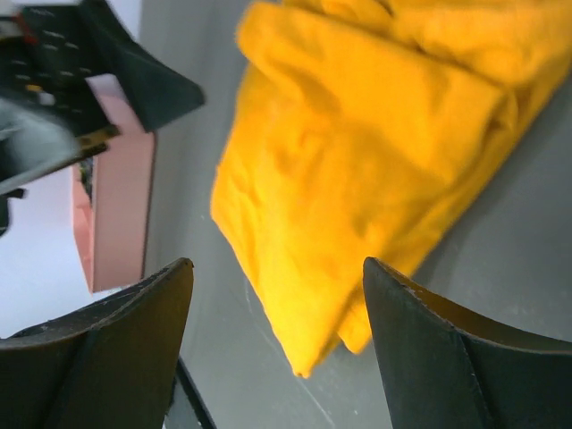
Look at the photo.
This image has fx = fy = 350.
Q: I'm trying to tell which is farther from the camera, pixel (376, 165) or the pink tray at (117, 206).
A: the pink tray at (117, 206)
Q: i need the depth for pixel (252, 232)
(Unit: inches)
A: 10.9 in
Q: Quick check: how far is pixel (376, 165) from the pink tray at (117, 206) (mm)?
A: 456 mm
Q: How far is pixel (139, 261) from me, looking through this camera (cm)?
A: 60.0 cm
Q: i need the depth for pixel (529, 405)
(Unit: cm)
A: 5.4 cm
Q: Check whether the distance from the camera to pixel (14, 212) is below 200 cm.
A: yep
